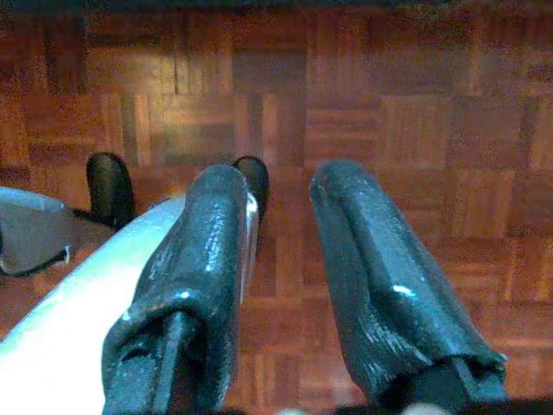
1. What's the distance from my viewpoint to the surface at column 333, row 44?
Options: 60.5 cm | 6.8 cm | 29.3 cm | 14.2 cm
60.5 cm
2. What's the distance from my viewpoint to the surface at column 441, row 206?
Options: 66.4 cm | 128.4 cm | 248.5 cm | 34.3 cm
66.4 cm
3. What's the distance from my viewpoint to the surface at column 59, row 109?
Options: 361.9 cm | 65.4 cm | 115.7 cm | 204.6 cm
65.4 cm
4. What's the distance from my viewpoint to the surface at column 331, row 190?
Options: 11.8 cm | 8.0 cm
8.0 cm
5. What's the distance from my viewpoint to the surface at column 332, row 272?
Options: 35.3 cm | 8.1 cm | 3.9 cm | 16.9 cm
8.1 cm
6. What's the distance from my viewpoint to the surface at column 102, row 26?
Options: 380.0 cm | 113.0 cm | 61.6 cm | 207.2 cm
61.6 cm
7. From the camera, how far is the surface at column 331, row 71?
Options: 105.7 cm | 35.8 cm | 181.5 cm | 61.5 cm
61.5 cm
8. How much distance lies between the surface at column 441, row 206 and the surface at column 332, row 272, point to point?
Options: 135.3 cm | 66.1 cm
66.1 cm
